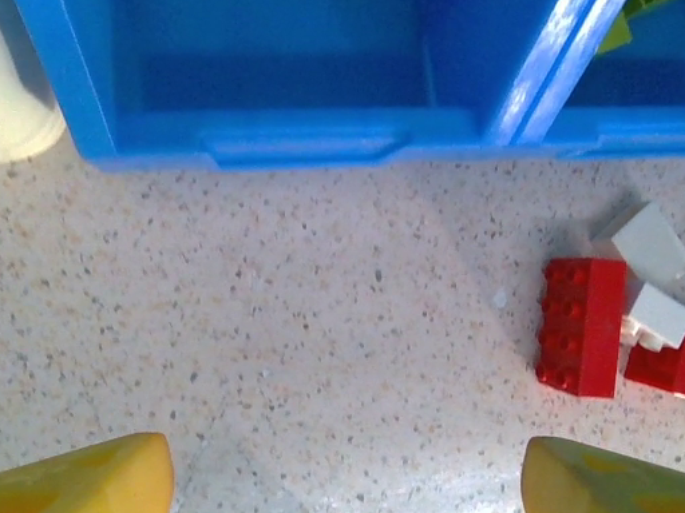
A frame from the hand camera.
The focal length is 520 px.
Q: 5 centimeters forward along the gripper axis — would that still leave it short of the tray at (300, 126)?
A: yes
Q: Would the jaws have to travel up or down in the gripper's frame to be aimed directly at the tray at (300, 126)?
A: up
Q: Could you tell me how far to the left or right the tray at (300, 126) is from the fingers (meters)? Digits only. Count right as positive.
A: -0.017
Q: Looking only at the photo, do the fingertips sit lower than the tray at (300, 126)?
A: yes
